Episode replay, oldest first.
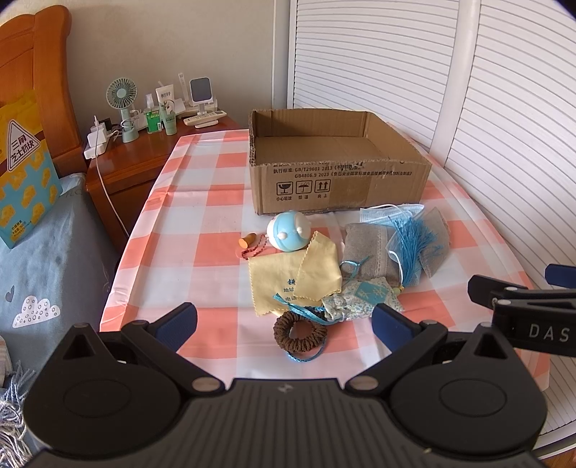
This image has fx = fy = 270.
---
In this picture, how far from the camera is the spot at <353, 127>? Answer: That's 529 mm.
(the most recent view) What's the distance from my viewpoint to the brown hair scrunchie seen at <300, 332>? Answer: About 242 mm from the camera.
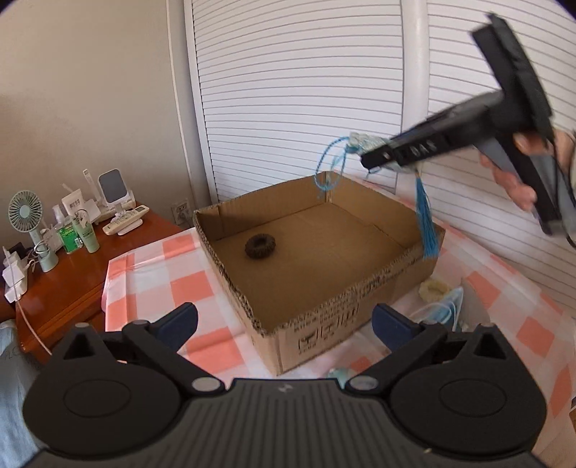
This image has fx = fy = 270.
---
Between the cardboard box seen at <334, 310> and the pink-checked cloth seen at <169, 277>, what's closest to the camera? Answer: That would be the cardboard box.
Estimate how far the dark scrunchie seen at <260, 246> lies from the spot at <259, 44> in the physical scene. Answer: That's roughly 581 mm.
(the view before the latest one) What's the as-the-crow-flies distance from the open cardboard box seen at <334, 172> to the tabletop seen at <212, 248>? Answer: Around 176 mm.
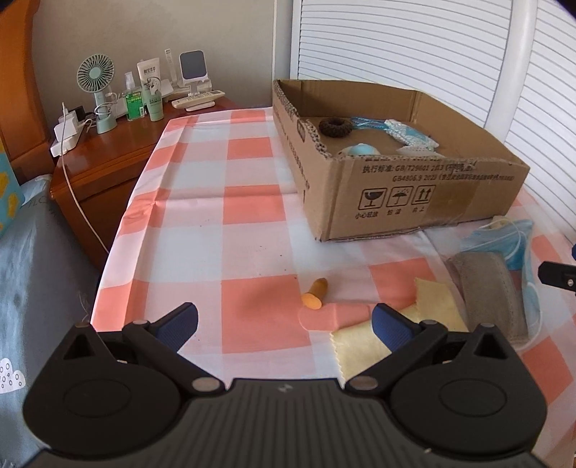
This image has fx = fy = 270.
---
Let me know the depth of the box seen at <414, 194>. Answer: Roughly 189 mm.
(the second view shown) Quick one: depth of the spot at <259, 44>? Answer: 585 mm, roughly.
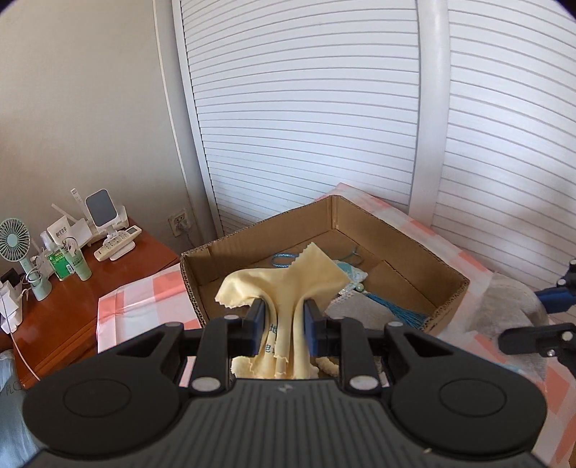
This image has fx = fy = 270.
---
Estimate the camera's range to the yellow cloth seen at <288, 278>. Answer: I'd say 169 mm.
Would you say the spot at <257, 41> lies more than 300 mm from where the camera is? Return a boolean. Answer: true
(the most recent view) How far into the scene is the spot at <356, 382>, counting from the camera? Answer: It's about 60 mm away.
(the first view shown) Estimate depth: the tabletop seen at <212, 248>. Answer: Roughly 321 mm.
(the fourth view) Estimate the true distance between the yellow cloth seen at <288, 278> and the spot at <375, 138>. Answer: ~430 mm
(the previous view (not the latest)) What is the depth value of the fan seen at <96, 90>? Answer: Somewhere near 458 mm.
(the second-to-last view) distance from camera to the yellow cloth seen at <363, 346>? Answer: Close to 154 mm.
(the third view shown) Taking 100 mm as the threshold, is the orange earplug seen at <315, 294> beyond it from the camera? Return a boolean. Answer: true
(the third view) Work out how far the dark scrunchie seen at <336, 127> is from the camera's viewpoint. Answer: Maybe 308 mm.
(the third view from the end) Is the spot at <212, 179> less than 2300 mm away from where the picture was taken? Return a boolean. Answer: true
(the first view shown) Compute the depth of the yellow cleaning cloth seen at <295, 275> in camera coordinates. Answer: Its depth is about 291 mm.
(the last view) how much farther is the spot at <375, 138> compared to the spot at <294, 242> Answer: Something like 74 mm.
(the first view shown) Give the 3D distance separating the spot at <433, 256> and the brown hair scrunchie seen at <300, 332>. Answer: About 185 mm.
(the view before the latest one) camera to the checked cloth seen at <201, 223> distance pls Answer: Roughly 226 mm from the viewpoint.
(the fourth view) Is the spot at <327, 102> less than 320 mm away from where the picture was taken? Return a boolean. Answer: false
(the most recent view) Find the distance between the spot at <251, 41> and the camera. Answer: Approximately 522 mm.
